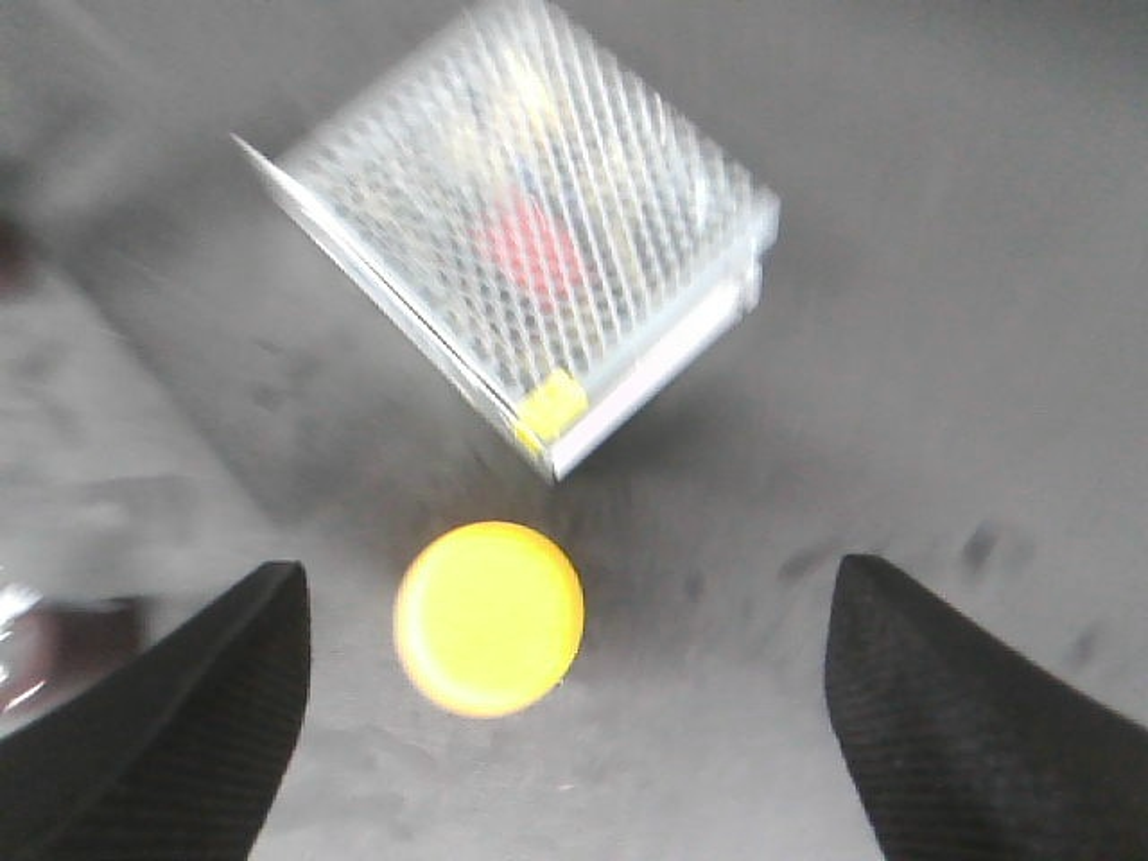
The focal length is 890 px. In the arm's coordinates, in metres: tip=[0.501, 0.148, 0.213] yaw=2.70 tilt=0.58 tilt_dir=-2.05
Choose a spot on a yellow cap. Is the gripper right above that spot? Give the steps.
Yellow cap: at (488, 605)
Going straight down, the gripper lands at: (558, 612)
Offset right in the image ≈ -0.015 m
Offset up in the image ≈ 0.001 m
Image right, in the arm's axes = (cos(yaw), sin(yaw)) = (cos(2.70), sin(2.70)) = (-0.904, 0.427)
Image up, in the arm's axes = (-sin(yaw), cos(yaw)) = (-0.427, -0.904)
Move = offset right × image right + offset up × image up = -0.015 × (-0.904, 0.427) + 0.001 × (-0.427, -0.904) = (0.013, -0.007) m
Goal = tip + move = (0.501, 0.148) + (0.013, -0.007) = (0.514, 0.141) m
Distance to move = √(0.013² + (-0.007)²) = 0.015 m
Lined up (within 0.02 m)? 0.015 < 0.02, so yes
